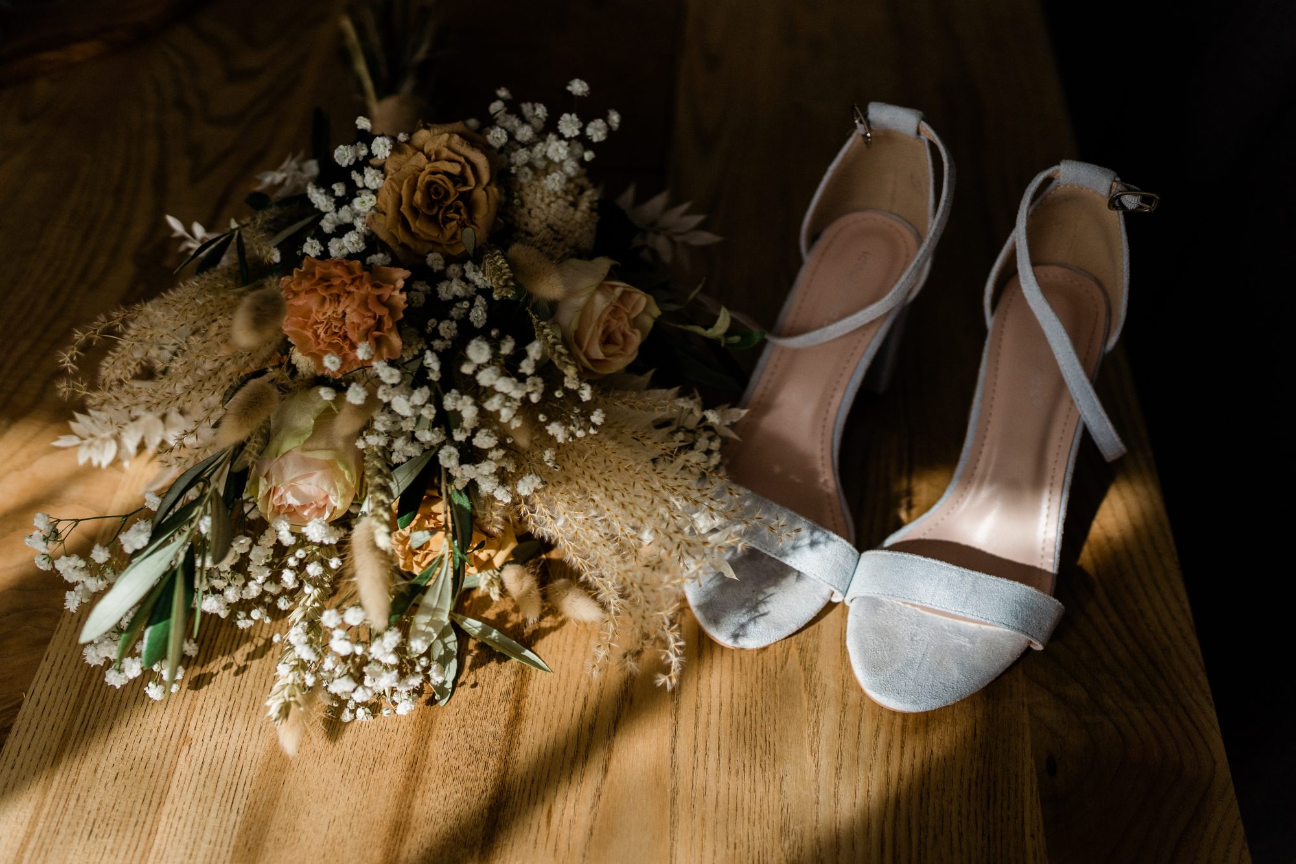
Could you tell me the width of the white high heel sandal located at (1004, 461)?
2.6 inches
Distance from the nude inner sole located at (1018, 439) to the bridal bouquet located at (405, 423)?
10.6 inches
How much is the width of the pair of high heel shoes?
6.5 inches
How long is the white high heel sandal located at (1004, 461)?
9.8 inches
